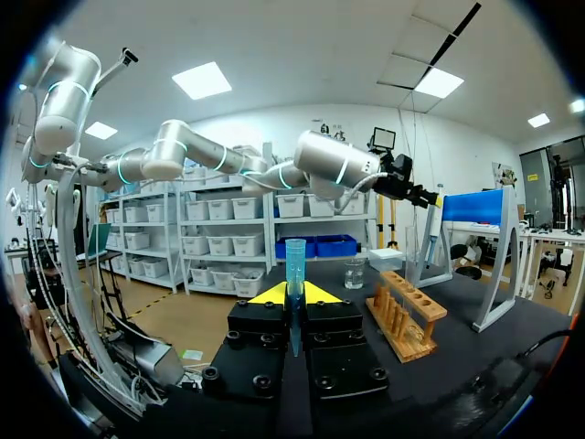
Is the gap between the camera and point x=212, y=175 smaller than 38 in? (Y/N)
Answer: N
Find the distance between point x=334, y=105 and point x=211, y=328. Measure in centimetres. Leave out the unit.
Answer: 319.7
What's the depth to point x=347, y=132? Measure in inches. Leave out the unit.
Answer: 99.7
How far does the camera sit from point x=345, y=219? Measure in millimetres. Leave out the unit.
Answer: 1935
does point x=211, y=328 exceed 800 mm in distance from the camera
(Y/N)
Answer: Y
